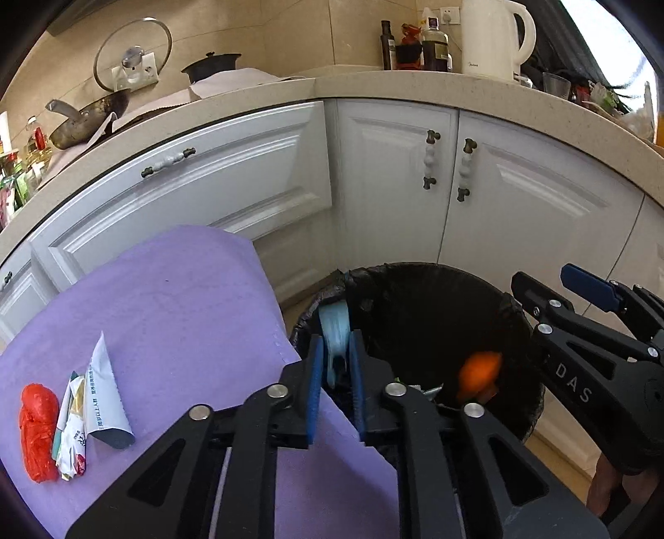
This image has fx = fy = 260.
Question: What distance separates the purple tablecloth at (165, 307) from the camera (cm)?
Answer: 18.7 cm

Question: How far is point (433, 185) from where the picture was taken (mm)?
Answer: 453 mm

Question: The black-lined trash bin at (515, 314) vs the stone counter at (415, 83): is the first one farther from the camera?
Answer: no

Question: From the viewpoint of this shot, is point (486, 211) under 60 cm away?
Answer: yes

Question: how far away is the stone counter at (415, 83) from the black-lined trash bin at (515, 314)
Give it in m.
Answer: 0.396 m

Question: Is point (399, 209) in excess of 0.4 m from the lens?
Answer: yes

